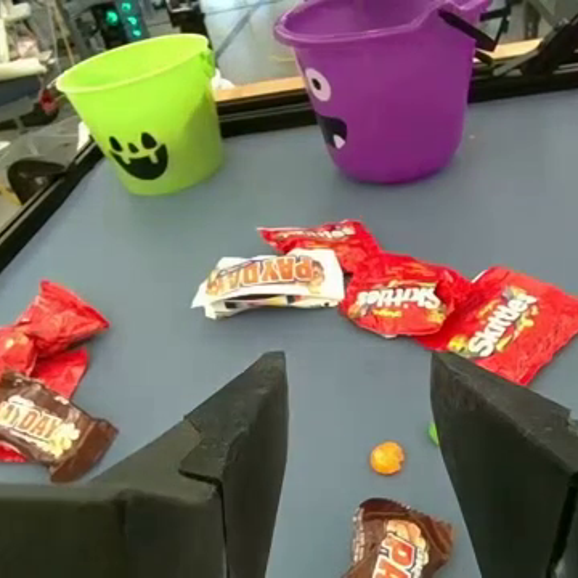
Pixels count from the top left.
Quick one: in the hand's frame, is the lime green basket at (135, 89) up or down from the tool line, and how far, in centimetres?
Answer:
It's 7.0 cm up in the gripper's frame.
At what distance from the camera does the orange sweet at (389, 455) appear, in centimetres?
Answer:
It's about 24.8 cm away.
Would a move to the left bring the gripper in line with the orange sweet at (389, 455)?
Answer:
no
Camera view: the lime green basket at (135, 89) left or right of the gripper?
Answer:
Confirmed: left.
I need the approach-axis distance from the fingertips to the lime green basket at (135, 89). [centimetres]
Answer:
About 38.2 cm, forward only.
